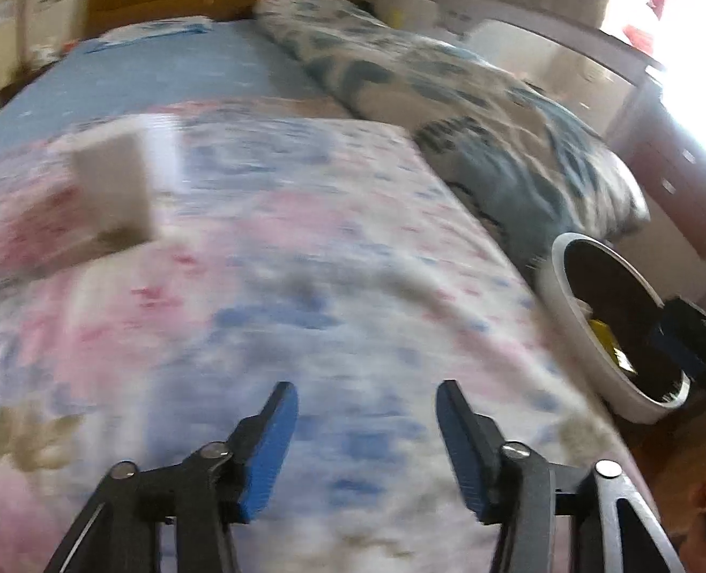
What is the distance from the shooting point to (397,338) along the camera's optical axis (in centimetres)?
17.9

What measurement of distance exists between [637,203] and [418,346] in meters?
0.66

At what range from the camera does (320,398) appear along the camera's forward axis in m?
0.15

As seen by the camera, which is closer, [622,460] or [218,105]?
[622,460]

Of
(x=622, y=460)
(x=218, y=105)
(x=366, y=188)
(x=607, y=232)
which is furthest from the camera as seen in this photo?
(x=218, y=105)

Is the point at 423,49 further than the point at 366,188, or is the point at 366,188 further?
the point at 423,49

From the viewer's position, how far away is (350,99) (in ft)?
1.90

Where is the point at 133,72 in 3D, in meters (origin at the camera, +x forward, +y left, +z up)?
(0.679, 0.668, 0.662)

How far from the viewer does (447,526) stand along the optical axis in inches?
4.52

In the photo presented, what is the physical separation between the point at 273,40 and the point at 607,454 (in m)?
1.55

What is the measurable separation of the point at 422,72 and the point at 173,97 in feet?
1.77

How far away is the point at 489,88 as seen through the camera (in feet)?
1.90

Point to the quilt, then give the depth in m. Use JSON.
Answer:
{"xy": [326, 285], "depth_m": 0.192}

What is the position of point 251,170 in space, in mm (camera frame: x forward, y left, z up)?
(257, 85, 98)

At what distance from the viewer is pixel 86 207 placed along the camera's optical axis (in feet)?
0.46

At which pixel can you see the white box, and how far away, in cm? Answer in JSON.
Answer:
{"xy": [112, 188], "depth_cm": 14.2}

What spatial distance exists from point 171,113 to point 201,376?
1.784 ft

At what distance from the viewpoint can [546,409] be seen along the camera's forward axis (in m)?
0.16

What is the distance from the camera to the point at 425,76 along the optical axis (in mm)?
577
